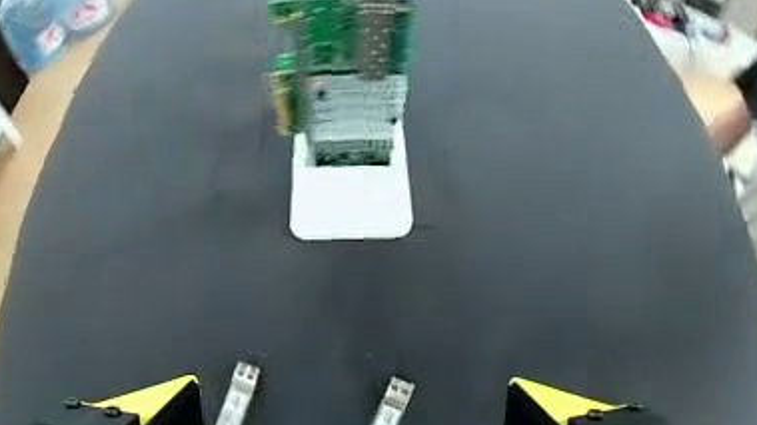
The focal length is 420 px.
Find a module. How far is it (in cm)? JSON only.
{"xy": [338, 76], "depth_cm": 19.9}
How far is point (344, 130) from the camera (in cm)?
23.2
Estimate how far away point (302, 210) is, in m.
0.284
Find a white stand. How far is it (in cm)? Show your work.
Position in the image: (356, 202)
Endpoints: (292, 192), (408, 180)
Size in the image = sqrt((408 - 292)^2 + (192 - 180)^2) = 117 px
True size ≈ 8.2 cm
Depth = focal length * true size / size in the image = 420 * 8.2 / 117 = 29.4 cm
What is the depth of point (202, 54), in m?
0.369
